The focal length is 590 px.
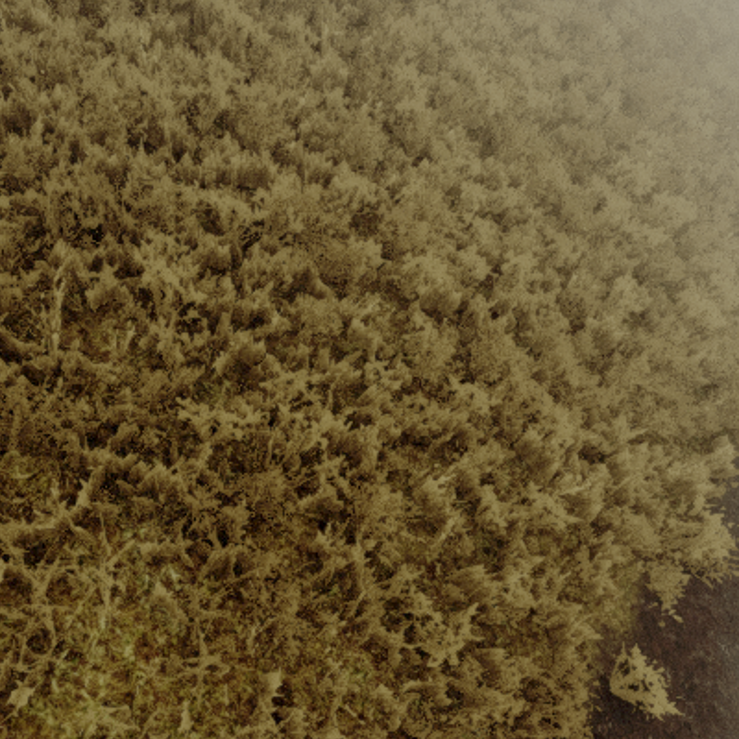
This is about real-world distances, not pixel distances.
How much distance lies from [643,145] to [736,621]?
7.66m

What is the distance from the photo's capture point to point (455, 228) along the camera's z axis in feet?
23.3

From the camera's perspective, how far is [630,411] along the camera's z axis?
701 cm

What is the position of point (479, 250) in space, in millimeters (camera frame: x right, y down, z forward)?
(1313, -1381, 7061)

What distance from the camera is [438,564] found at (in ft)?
16.2

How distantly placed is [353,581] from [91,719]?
1911 mm

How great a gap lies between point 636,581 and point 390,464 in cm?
288

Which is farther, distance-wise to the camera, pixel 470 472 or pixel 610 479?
pixel 610 479

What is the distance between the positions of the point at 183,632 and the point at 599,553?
12.3ft

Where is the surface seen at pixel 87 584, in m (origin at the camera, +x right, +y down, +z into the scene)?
(-1.86, 1.44, 3.89)

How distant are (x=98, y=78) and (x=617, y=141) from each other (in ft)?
25.5

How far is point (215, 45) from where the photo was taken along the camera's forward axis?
7.08m

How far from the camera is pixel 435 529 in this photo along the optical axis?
5127 millimetres

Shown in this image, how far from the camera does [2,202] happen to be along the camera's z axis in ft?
15.1

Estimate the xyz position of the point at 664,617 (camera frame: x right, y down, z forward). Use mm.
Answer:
(2934, 2482, 5623)

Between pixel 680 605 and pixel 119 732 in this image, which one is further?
pixel 680 605

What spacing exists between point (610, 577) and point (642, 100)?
897 cm

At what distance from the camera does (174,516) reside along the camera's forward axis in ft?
14.2

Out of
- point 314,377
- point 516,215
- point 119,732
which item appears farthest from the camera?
point 516,215

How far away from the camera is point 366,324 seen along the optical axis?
6068mm

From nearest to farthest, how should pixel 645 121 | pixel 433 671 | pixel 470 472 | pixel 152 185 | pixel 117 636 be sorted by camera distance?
pixel 117 636 < pixel 433 671 < pixel 470 472 < pixel 152 185 < pixel 645 121

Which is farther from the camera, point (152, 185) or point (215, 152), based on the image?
point (215, 152)

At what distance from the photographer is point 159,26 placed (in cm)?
646
